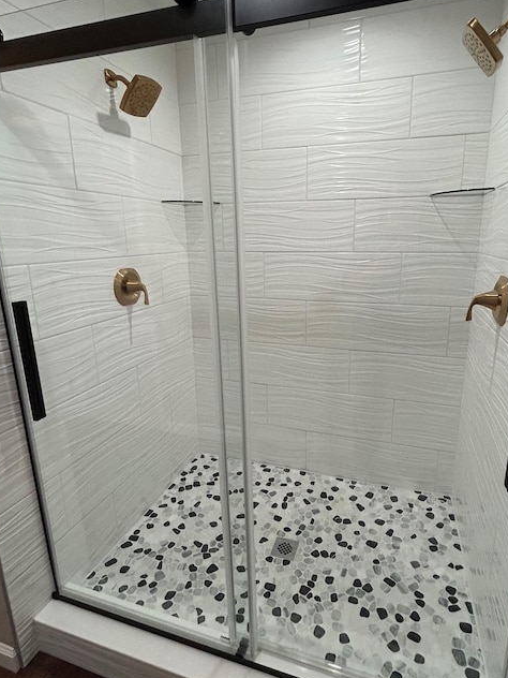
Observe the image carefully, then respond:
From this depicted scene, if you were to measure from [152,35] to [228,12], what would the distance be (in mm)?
170

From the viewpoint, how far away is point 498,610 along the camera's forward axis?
3.17 feet

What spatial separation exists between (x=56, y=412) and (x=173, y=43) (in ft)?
3.57

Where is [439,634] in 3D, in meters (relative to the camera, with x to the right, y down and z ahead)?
(0.57, 0.89, 1.13)

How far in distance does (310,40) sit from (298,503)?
6.40ft

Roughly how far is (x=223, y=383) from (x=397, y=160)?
3.70 feet

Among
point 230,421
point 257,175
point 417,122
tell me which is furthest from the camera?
point 257,175

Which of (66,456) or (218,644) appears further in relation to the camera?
(66,456)

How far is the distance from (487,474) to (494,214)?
861 millimetres

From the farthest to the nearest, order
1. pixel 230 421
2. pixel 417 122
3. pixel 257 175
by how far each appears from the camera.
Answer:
pixel 257 175 > pixel 417 122 > pixel 230 421

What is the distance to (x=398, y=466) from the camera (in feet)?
5.65

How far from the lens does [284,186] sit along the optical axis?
5.06ft

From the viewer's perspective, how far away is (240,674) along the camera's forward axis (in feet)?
3.41

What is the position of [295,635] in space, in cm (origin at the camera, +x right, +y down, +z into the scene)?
(13, 88, 115)

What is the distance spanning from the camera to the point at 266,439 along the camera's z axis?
1.94m

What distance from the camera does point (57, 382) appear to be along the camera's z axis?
1217 millimetres

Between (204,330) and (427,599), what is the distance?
1158 millimetres

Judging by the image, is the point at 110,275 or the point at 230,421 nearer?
the point at 230,421

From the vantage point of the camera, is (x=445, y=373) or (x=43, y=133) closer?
(x=43, y=133)

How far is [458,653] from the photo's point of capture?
3.50ft

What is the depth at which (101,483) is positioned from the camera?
4.75 feet

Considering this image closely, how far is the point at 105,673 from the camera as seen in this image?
1.17 metres

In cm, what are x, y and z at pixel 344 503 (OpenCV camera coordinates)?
(42, 74, 169)
